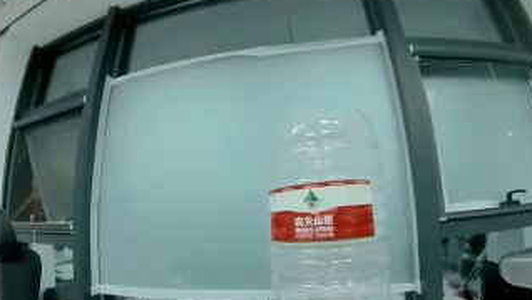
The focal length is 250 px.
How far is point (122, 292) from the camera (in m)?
1.14
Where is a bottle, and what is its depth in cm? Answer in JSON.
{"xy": [328, 220], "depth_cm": 40.4}
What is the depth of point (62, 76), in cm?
150.8
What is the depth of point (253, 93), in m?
1.17
